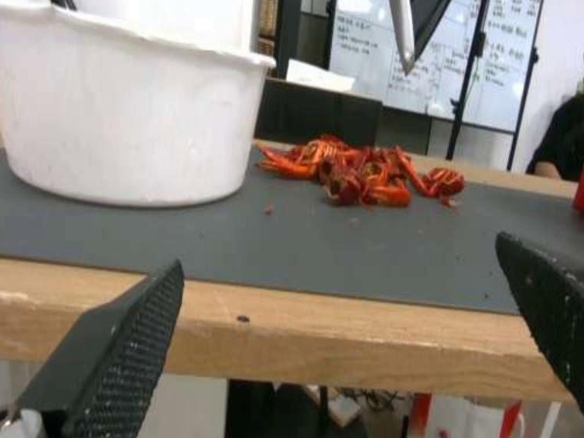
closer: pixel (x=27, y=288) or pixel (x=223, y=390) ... Pixel (x=27, y=288).
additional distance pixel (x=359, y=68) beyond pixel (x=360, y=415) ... 1.264 m.
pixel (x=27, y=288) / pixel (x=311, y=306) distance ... 0.129 m.
